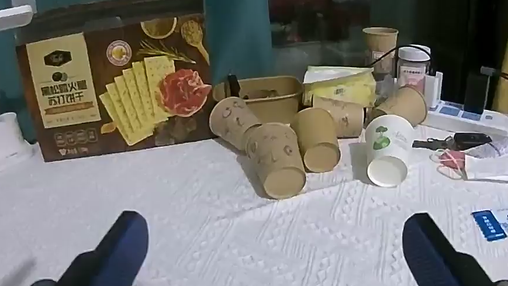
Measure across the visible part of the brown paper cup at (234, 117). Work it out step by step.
Actual span ≈ 7.1 cm
Edge pixels: (223, 139), (244, 101)
Span in pixels = √((244 - 223)² + (139 - 101)²) = 43 px
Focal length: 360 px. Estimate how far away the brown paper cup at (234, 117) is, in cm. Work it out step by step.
Depth = focal length × actual span / span in pixels = 360 × 7.1 / 43 = 59.4 cm
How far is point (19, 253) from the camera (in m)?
0.344
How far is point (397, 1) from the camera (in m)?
1.341
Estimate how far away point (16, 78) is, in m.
0.598
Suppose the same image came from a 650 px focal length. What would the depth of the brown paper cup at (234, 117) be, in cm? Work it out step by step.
Depth = focal length × actual span / span in pixels = 650 × 7.1 / 43 = 107.3 cm
